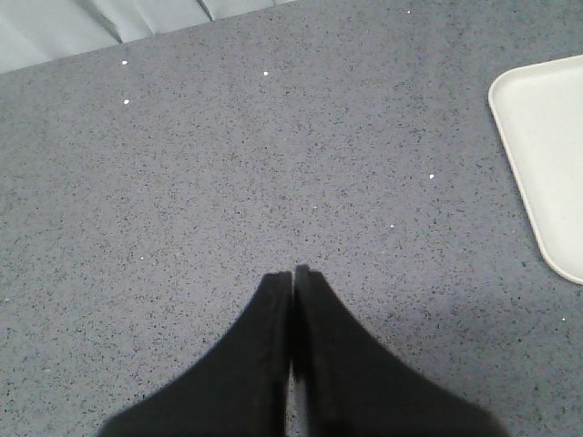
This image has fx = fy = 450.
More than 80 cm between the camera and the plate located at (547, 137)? No
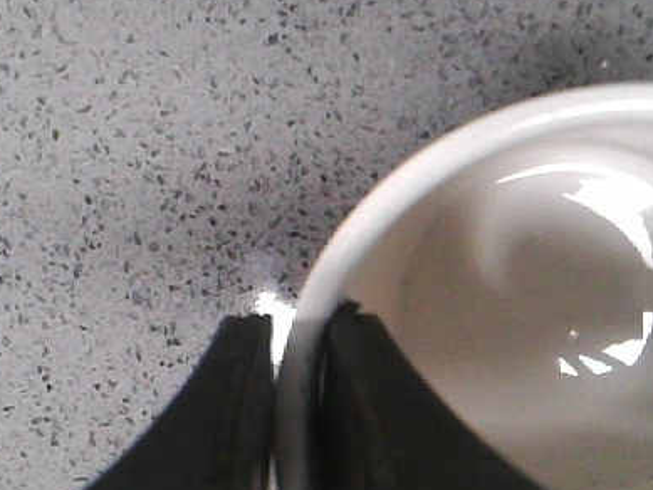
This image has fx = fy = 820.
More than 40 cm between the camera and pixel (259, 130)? No
